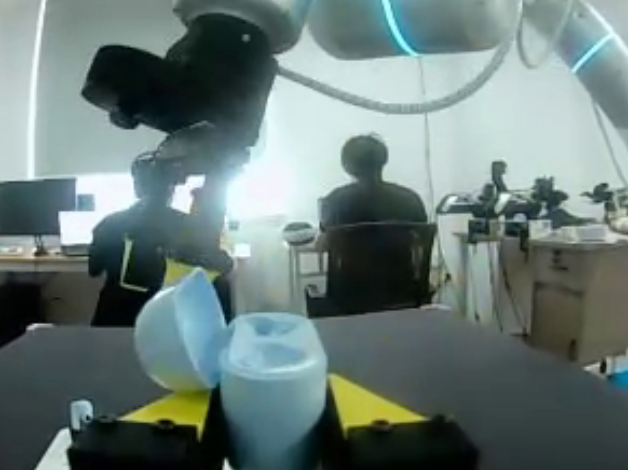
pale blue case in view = yes
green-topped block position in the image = no green-topped block visible
